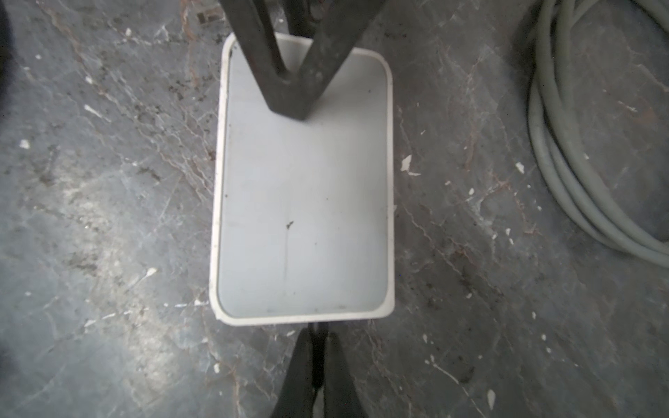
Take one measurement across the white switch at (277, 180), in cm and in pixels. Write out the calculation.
Physical size ≈ 6.9 cm
Opposite edges: (214, 180), (393, 180)
Size in pixels = 393 - 214 = 179 px
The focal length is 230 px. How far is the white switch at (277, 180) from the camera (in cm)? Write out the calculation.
Depth = focal length · physical size / size in pixels = 230 · 6.9 / 179 = 8.9 cm
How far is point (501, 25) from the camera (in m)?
0.146
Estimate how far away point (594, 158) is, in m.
0.154
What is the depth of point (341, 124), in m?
0.095
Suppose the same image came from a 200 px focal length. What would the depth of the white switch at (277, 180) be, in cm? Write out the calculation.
Depth = focal length · physical size / size in pixels = 200 · 6.9 / 179 = 7.7 cm
